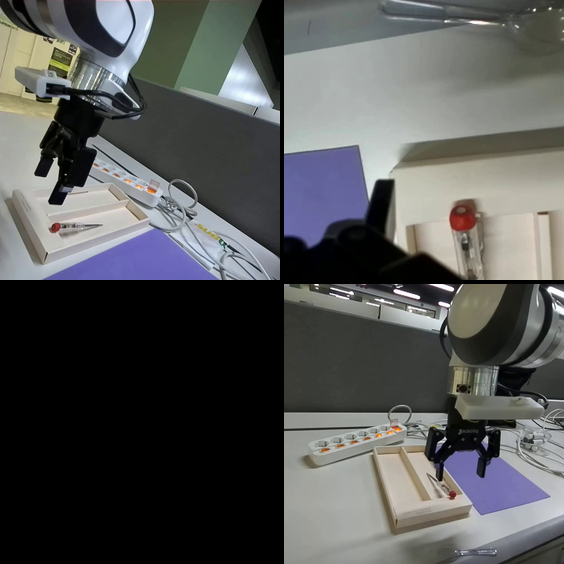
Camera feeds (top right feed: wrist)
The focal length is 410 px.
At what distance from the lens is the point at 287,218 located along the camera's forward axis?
0.942ft

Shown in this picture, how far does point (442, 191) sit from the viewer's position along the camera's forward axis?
0.256 metres

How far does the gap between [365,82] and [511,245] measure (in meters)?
0.148

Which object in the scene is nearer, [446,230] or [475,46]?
[475,46]

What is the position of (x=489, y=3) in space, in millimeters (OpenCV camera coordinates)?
(40, -85, 259)

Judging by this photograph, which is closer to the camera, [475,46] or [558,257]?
[475,46]

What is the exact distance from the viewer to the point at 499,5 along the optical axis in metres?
0.259

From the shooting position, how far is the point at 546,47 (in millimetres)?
261

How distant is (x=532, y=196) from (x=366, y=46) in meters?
0.139

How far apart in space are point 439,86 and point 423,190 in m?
0.067

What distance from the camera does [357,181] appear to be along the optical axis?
0.920ft

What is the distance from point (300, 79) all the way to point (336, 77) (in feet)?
0.077

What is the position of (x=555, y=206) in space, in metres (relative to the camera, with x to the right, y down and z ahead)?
(0.081, 0.041, 0.254)

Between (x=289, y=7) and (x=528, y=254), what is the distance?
227mm

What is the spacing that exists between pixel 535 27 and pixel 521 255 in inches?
6.00

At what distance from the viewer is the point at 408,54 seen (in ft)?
0.867

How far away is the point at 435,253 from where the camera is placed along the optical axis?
287mm

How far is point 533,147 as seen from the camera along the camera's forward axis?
0.895ft

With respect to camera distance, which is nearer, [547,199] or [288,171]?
[547,199]

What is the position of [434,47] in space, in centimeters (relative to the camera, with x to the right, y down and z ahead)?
(0.7, -5.8, 26.3)

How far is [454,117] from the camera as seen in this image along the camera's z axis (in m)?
0.271
